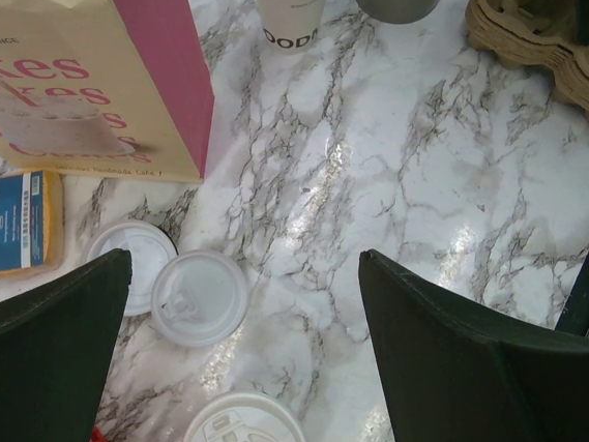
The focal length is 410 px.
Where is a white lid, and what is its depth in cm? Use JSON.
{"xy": [247, 421], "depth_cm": 26.9}
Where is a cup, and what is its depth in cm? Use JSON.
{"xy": [291, 12], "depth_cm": 40.7}
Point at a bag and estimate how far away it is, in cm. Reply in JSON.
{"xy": [79, 77], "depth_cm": 26.0}
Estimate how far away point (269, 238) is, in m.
0.424
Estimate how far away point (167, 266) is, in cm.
37.5
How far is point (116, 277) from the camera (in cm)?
13.5
